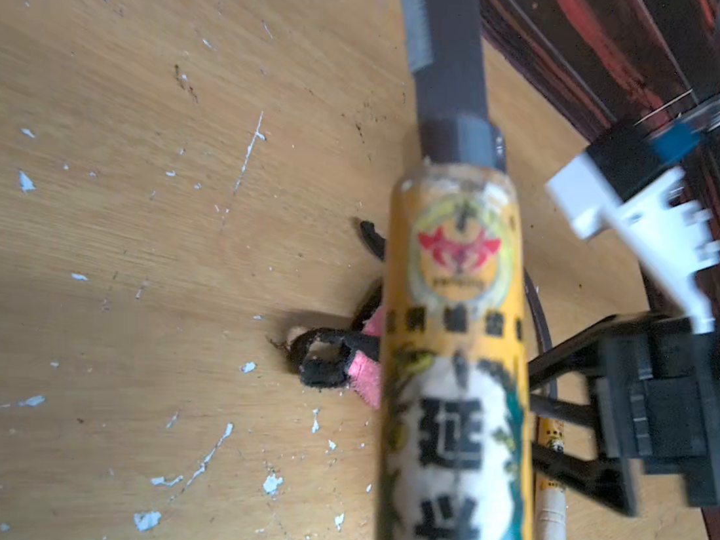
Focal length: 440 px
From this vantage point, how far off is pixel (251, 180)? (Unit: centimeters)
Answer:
About 26.9 cm
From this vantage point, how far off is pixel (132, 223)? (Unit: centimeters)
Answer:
About 22.2 cm
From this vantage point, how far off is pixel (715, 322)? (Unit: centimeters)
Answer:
About 16.3 cm
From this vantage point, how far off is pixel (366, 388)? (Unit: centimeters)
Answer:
About 24.4 cm
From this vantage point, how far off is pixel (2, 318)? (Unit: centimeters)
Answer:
About 18.4 cm
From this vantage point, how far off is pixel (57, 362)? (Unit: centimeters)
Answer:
About 18.7 cm
